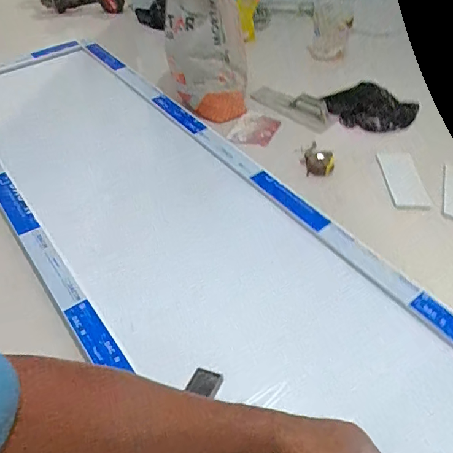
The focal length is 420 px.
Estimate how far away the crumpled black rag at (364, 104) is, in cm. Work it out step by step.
Edge pixels: (322, 97), (416, 116)
Actual span ≈ 29.7 cm
Span in pixels = √((416 − 322)² + (116 − 97)²) = 96 px
Distance from the camera = focal length × actual span ÷ span in pixels = 420 × 29.7 ÷ 96 = 129.9 cm
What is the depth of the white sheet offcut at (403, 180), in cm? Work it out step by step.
Edge pixels: (392, 152), (414, 208)
Actual span ≈ 15.6 cm
Span in pixels = √((414 − 392)² + (208 − 152)²) = 60 px
Distance from the camera = focal length × actual span ÷ span in pixels = 420 × 15.6 ÷ 60 = 109.2 cm
